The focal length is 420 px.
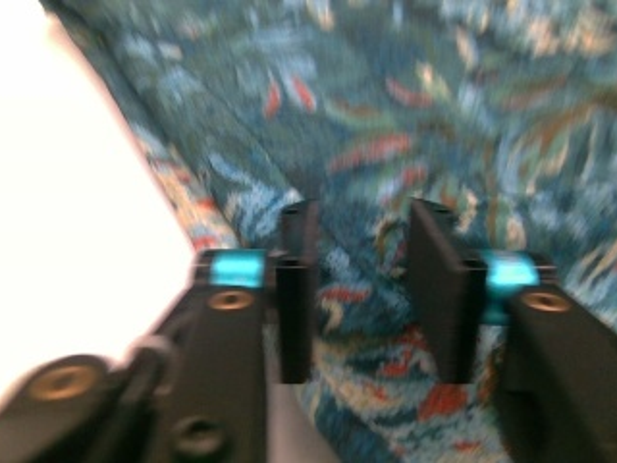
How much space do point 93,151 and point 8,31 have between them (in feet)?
0.360

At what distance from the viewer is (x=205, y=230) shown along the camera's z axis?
117 mm

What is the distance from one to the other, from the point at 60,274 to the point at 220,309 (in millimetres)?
91

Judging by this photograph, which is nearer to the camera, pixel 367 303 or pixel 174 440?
pixel 174 440

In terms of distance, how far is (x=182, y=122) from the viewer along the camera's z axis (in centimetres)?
14.0

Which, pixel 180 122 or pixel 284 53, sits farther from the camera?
pixel 284 53

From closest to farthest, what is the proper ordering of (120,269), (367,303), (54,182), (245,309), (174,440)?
(174,440) < (245,309) < (367,303) < (120,269) < (54,182)

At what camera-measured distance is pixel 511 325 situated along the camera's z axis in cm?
6.8

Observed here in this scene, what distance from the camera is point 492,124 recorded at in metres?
0.134

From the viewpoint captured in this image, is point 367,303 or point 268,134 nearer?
point 367,303

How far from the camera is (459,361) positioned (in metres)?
0.078

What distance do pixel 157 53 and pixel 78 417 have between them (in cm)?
15.3

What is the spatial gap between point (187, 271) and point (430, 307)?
7.1 centimetres

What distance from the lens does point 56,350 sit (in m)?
0.121

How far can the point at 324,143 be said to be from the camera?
0.134 m

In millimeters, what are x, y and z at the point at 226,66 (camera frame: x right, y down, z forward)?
(-31, -64, 162)

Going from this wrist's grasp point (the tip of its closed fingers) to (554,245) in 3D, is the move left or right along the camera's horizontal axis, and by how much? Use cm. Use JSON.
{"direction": "right", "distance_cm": 4.8}

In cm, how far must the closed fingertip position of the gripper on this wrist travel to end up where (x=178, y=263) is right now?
5.6

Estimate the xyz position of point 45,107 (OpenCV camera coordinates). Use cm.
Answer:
(-10.9, -5.2, 17.7)

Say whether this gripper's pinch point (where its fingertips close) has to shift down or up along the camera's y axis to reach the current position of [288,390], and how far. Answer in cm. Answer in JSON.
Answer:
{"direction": "down", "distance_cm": 3.3}

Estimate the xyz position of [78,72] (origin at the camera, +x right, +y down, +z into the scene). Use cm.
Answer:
(-10.0, -6.9, 18.5)

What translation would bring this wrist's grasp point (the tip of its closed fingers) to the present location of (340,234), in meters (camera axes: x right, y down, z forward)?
(-0.006, -0.001, -0.001)

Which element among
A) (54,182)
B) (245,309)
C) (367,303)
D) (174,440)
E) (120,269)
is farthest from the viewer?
(54,182)

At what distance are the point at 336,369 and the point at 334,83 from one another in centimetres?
10.3

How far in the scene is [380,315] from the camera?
0.097 m

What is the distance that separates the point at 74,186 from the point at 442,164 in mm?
127

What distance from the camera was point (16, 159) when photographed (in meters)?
0.164
